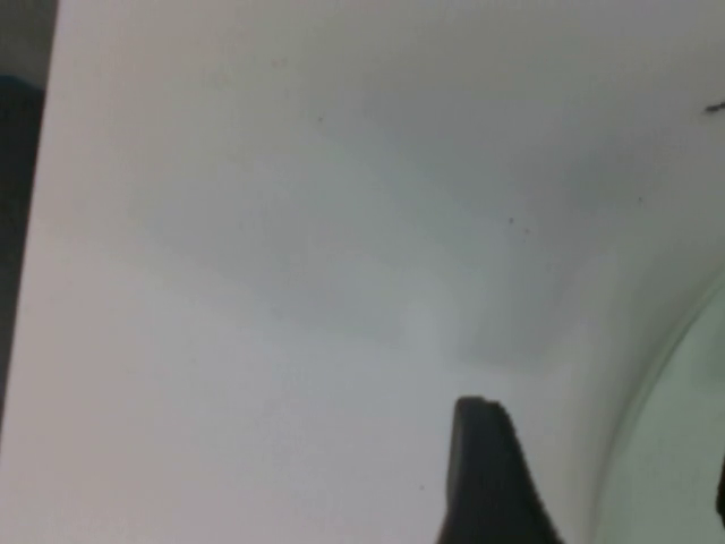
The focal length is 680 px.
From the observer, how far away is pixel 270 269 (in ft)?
0.48

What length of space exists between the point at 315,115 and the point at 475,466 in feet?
0.29

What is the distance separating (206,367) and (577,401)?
8.0cm

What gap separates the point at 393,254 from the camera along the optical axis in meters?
0.15

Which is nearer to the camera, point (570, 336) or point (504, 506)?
point (504, 506)

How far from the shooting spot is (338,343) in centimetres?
14.7

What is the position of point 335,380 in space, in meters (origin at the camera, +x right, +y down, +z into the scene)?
(-0.005, 0.021, 0.147)

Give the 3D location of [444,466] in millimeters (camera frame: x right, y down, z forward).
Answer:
(19, 40, 147)

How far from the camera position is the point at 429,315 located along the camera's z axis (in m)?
0.15

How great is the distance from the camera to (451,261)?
0.15m

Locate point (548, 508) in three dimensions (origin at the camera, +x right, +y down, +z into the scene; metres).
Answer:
(0.041, 0.049, 0.148)

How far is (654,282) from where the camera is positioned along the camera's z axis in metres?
0.15

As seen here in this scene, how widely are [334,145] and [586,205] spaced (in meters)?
0.06

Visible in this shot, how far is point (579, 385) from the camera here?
0.483 feet

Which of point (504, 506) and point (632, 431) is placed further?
point (632, 431)

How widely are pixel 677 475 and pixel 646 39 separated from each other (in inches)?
3.66

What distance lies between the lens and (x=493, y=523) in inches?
2.84

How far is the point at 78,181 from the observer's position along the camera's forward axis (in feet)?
0.48

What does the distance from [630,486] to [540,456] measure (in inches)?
0.79

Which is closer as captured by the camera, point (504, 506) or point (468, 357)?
point (504, 506)
